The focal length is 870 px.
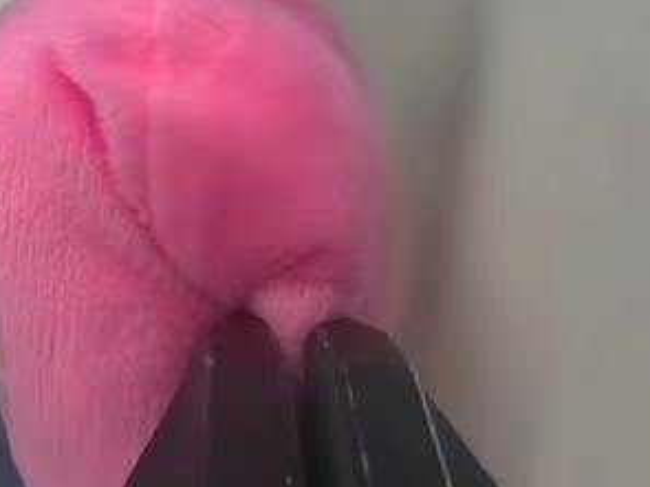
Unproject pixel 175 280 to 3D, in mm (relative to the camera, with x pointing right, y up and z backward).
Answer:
(-15, -4, -88)

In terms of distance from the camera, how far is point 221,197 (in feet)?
0.287

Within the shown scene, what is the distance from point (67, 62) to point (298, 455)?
0.047 m

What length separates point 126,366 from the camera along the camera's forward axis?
0.089 meters

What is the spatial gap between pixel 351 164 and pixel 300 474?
3.7cm

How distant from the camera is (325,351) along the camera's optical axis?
7.8 centimetres

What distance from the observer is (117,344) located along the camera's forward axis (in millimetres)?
89

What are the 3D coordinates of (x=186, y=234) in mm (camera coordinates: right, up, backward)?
(-14, 1, -87)

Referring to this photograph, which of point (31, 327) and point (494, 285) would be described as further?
point (494, 285)

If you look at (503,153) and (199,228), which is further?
(503,153)

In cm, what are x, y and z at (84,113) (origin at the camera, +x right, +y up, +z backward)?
(-2.5, 1.3, -8.8)

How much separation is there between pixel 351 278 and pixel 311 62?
0.023m

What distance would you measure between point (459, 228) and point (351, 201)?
0.074 m

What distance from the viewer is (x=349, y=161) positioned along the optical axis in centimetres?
9.2

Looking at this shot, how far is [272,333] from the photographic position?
83mm

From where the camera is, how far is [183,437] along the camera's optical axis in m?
0.068

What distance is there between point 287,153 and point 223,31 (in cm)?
1.4

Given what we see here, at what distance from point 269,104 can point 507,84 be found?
0.100 metres

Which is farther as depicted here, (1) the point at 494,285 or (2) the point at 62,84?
(1) the point at 494,285

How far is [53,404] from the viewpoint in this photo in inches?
3.64

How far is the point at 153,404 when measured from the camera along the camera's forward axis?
88mm
